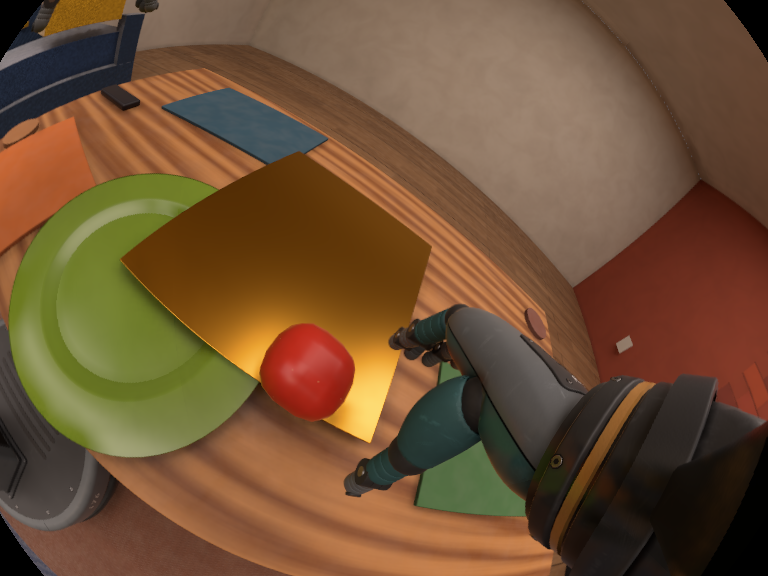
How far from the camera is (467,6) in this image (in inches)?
68.09

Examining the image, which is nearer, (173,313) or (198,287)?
(173,313)

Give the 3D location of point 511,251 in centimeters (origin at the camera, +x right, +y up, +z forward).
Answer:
(129.8, 37.2, 250.8)

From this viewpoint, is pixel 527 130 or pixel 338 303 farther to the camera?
pixel 527 130

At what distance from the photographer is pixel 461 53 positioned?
7.132 ft

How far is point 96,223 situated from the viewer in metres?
0.188

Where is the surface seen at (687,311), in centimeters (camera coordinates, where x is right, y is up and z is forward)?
(334.7, -25.9, 156.9)

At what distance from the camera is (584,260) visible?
3.288 metres

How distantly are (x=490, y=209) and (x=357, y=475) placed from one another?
128.86 inches

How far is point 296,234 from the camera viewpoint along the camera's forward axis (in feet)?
1.163

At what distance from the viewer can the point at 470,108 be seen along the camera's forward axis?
259.9 cm

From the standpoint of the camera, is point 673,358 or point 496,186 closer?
point 673,358

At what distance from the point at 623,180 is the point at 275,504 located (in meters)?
4.286

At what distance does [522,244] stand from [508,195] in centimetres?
72.3

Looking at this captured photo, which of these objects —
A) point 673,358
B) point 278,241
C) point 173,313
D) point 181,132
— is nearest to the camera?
point 173,313

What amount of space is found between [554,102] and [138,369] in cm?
377.3

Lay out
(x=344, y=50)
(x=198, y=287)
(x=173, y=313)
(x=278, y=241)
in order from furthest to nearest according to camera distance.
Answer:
1. (x=344, y=50)
2. (x=278, y=241)
3. (x=198, y=287)
4. (x=173, y=313)

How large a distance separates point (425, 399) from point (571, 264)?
4.391 metres

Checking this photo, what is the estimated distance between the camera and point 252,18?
206.5 centimetres

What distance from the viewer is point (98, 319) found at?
0.524 ft

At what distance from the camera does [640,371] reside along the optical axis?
1879 mm

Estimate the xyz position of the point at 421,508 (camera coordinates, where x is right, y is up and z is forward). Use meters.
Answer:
(0.045, -0.267, 0.246)

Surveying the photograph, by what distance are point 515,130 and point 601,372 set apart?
3108 mm
